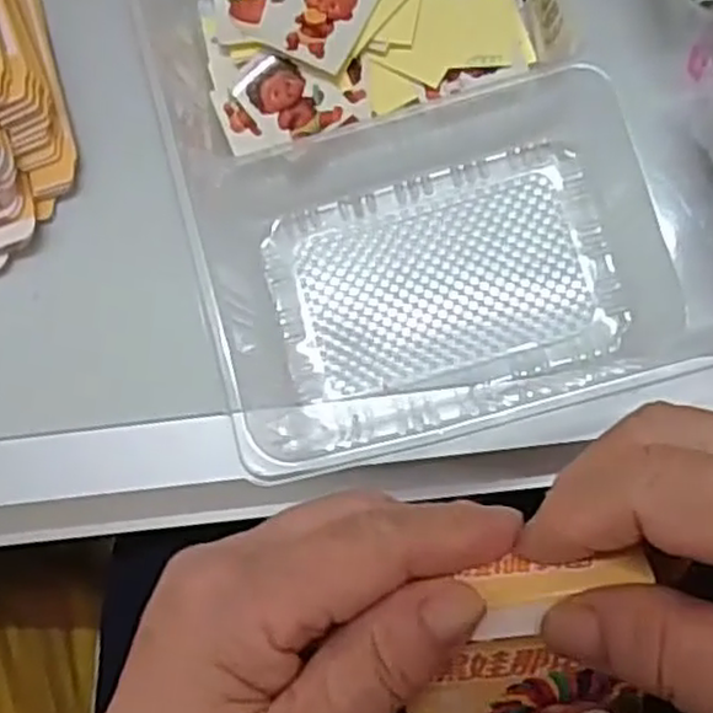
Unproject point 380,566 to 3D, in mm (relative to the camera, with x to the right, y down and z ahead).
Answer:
(6, 49, 199)

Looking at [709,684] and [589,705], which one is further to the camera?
[589,705]

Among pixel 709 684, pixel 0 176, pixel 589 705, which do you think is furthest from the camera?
pixel 0 176

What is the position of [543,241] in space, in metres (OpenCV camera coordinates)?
(0.067, -0.041, 0.297)

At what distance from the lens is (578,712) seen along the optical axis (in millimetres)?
231

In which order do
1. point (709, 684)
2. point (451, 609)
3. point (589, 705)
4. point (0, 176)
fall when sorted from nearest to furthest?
point (709, 684) < point (451, 609) < point (589, 705) < point (0, 176)

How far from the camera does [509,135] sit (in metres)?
0.300

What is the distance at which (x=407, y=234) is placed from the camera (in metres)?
0.304

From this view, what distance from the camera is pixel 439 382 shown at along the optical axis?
0.967 ft

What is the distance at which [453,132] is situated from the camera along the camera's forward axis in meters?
0.301

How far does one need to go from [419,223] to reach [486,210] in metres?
0.024

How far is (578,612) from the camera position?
0.201m

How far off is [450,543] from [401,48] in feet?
0.601

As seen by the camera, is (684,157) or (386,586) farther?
(684,157)

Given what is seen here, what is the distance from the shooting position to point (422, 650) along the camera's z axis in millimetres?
196

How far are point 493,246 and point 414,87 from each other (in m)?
0.063

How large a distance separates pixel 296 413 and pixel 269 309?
38 millimetres

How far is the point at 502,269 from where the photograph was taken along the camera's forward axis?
300 millimetres

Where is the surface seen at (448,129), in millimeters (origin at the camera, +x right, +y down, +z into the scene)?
(33, -81, 301)

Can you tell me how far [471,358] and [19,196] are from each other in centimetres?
17.2

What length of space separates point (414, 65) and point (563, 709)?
21.6 centimetres

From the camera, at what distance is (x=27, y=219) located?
1.004 ft

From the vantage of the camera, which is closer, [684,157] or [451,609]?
[451,609]
